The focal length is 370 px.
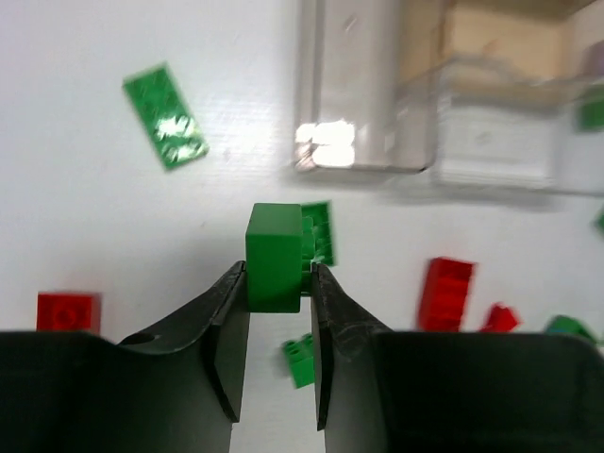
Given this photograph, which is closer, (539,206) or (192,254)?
(192,254)

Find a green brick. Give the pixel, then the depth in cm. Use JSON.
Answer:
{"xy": [274, 255], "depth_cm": 12.7}

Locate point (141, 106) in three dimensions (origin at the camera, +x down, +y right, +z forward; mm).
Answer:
(-82, -101, 243)

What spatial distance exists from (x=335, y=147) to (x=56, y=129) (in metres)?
0.193

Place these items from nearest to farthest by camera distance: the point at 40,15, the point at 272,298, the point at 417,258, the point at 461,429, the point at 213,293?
1. the point at 461,429
2. the point at 213,293
3. the point at 272,298
4. the point at 40,15
5. the point at 417,258

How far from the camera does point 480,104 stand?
302 mm

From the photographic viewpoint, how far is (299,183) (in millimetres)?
279

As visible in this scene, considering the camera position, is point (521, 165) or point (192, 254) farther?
point (521, 165)

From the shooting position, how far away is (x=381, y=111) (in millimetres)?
286

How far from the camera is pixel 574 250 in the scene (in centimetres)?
33.4

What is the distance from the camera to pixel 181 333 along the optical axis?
77 millimetres

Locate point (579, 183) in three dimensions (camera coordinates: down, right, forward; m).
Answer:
(-0.042, 0.256, 0.329)

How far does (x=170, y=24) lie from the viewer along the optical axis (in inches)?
9.90

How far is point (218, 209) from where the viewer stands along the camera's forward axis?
26.9cm

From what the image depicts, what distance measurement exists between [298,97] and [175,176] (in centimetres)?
10.7

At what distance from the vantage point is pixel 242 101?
0.265 metres

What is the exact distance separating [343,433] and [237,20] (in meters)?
0.273

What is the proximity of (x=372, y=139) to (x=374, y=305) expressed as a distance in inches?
5.19
